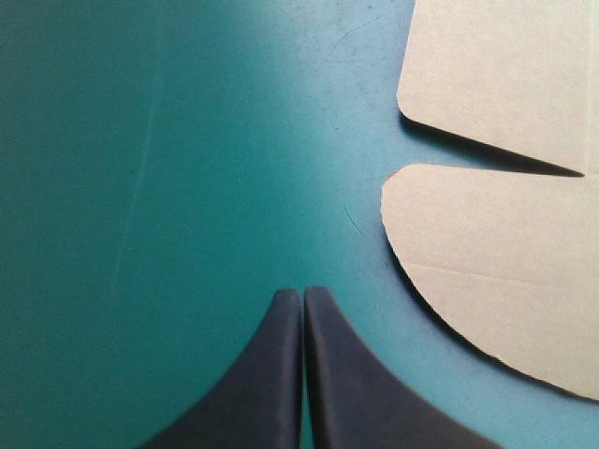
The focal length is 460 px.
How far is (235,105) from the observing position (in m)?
0.31

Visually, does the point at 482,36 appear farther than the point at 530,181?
Yes

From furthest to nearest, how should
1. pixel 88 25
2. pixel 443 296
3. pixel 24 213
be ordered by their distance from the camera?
pixel 88 25 > pixel 24 213 > pixel 443 296

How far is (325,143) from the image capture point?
11.16 inches

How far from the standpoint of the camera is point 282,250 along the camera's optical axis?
259 mm

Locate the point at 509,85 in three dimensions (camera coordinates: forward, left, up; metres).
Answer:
(0.270, -0.124, 0.067)

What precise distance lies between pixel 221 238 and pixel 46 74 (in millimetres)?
222

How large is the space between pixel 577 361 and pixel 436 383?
0.199 feet

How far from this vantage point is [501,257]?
0.755ft

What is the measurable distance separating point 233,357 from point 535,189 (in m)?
0.18

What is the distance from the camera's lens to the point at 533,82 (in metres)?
0.27

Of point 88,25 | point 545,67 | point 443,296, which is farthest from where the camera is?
point 88,25

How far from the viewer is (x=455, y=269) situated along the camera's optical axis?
233 millimetres

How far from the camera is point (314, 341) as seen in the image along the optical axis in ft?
0.30

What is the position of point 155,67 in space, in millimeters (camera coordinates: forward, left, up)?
(348, 104, 100)

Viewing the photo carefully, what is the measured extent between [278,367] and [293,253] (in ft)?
0.58

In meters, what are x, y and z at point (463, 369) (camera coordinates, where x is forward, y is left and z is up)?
(0.213, -0.077, -0.077)

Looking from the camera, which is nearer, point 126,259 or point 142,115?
point 126,259

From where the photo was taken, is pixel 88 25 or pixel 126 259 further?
pixel 88 25

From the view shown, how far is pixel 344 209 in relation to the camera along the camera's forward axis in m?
0.26

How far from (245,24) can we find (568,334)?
0.929ft

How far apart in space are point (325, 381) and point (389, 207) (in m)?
0.19

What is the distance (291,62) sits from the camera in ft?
1.04
